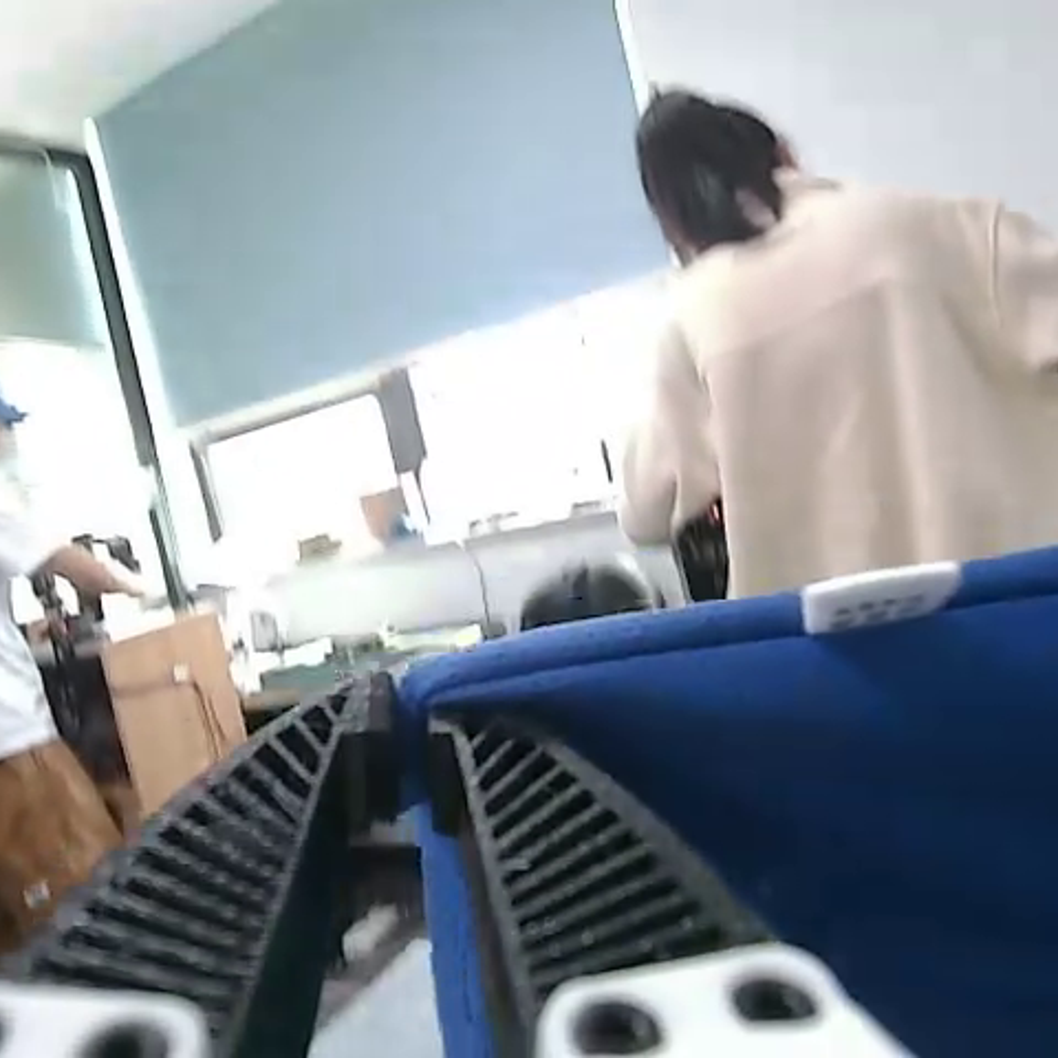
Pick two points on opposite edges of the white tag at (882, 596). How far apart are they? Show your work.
Real span ~ 2.0 cm
Opposite edges: (802, 613), (960, 581)
Span in the image = sqrt((960 - 802)**2 + (613 - 581)**2) = 161 px
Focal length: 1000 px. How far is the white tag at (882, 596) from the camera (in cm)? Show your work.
Distance from the camera = focal length * real span / span in the image = 1000 * 2.0 / 161 = 12.4 cm
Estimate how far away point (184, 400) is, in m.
3.250
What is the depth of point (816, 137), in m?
2.040
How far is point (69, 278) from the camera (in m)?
3.493
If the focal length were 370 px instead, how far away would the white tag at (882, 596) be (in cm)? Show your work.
Distance from the camera = focal length * real span / span in the image = 370 * 2.0 / 161 = 4.6 cm
